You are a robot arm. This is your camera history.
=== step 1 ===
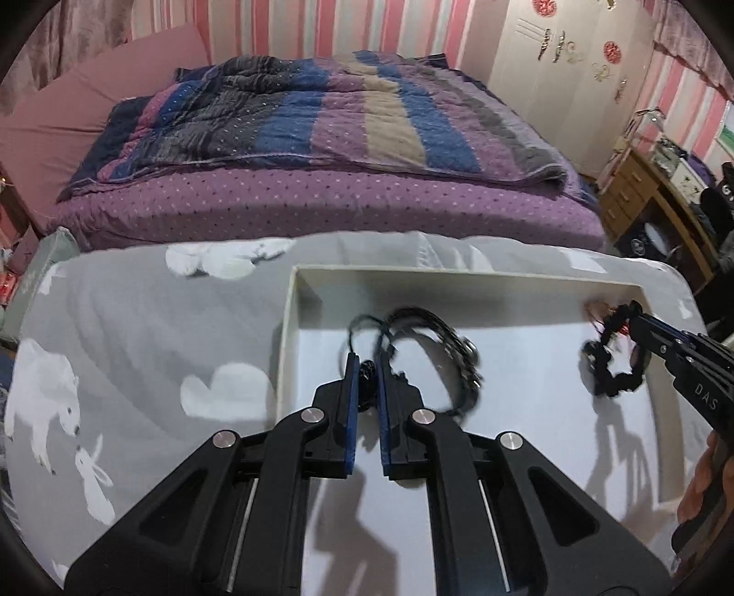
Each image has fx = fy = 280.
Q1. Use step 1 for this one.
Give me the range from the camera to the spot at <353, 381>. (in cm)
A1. approximately 10.0 cm

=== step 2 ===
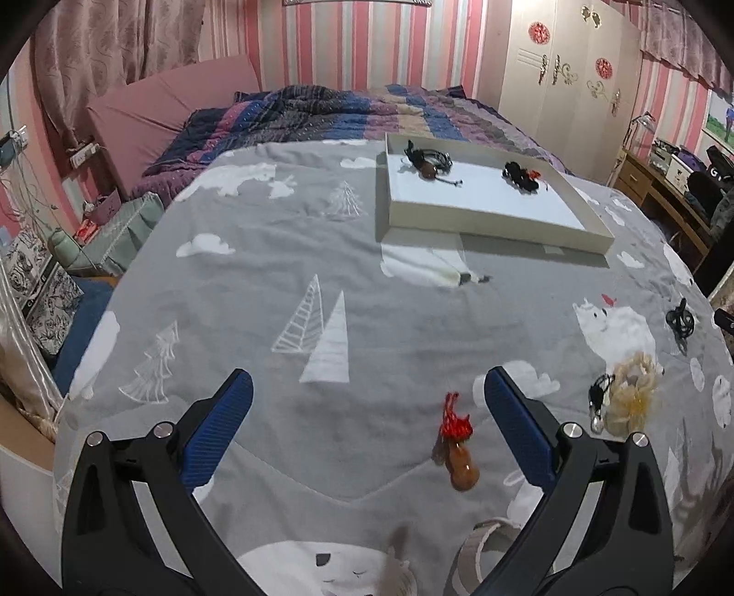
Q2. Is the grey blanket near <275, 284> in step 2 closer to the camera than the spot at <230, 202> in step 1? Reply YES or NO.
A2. YES

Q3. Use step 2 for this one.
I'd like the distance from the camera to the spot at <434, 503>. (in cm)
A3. approximately 13.6 cm

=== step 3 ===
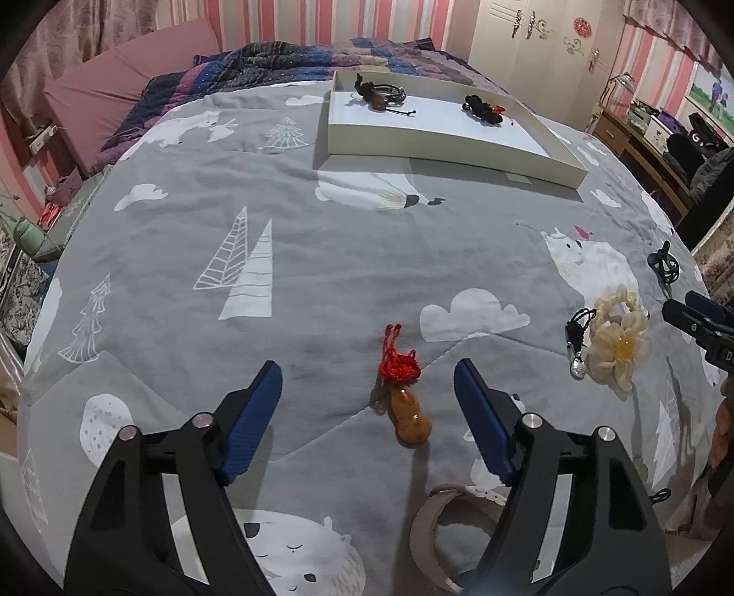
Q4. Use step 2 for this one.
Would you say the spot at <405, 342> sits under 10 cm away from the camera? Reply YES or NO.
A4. NO

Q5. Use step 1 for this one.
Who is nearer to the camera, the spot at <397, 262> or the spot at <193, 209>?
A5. the spot at <397, 262>

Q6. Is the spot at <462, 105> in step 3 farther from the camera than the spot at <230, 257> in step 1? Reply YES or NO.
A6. YES

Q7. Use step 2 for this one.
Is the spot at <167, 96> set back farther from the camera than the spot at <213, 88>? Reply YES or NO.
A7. NO

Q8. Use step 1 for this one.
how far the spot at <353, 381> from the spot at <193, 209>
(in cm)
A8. approximately 76.9 cm

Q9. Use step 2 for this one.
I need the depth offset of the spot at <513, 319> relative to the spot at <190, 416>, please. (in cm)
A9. approximately 16.0 cm

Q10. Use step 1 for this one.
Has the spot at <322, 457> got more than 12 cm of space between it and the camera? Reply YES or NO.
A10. NO

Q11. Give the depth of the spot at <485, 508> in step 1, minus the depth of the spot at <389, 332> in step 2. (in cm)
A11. -17.9 cm

